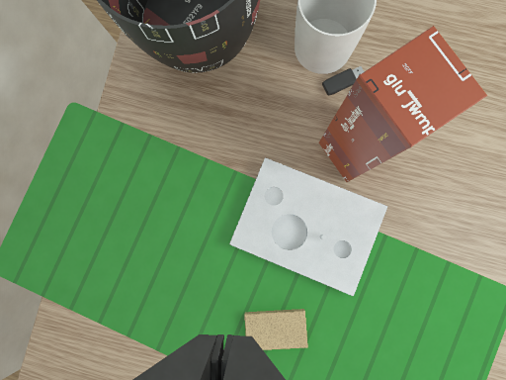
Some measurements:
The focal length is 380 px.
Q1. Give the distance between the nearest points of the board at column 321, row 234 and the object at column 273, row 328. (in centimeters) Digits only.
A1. 3.4

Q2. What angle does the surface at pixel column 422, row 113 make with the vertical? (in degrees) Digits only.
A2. 90

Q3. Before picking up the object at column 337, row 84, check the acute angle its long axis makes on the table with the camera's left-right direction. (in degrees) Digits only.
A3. 25

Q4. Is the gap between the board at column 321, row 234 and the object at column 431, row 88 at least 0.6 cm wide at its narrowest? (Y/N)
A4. Y

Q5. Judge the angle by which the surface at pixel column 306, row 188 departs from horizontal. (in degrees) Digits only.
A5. 0

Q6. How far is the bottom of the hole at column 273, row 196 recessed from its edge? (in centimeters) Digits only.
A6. 0.5

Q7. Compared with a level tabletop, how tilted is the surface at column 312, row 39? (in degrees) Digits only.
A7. 89

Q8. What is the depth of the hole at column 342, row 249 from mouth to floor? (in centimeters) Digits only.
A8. 0.8

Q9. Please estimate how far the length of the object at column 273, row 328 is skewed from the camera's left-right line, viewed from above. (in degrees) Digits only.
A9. 4

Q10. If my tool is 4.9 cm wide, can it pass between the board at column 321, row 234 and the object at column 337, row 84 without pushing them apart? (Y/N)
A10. Y

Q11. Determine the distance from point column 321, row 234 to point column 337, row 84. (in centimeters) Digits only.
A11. 16.6

